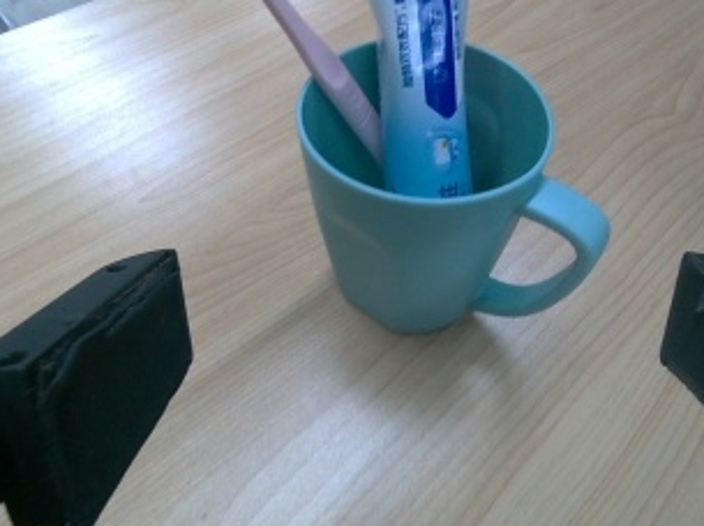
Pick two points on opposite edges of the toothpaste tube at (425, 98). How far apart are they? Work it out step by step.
Actual span ~ 2.8 cm
Edge pixels: (383, 100), (463, 97)
Span in the image = sqrt((463 - 383)**2 + (100 - 97)**2) = 80 px
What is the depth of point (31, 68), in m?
0.333
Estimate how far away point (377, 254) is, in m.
0.181
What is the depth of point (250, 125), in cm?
30.9
